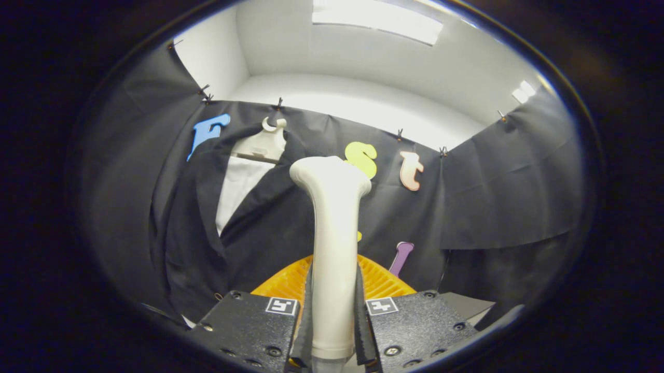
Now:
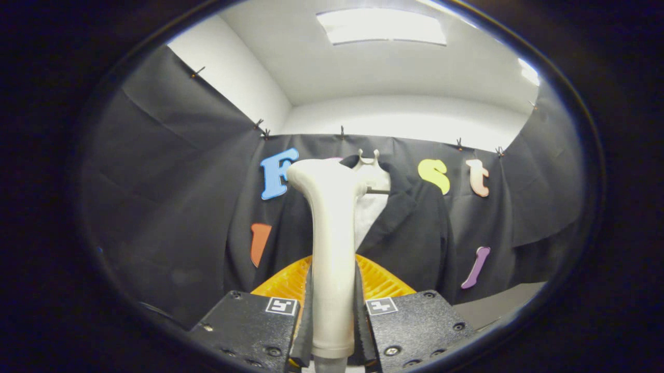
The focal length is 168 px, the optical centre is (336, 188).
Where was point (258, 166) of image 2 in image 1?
[191, 129]
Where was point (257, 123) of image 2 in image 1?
[203, 88]
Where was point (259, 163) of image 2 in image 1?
[192, 126]
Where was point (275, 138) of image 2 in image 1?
[215, 103]
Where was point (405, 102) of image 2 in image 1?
[361, 86]
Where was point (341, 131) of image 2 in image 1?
[278, 103]
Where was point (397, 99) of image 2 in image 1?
[354, 83]
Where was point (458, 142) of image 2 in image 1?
[399, 132]
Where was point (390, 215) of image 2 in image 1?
[261, 186]
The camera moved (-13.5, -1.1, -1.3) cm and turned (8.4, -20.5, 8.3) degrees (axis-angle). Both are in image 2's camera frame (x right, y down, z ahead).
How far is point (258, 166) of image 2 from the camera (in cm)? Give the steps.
Same point in image 1: (191, 129)
Lens distortion: too large to triangulate
Estimated depth ≈ 99.6 cm
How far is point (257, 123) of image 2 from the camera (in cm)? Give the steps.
Same point in image 1: (203, 88)
Lens distortion: too large to triangulate
Estimated depth ≈ 105.9 cm
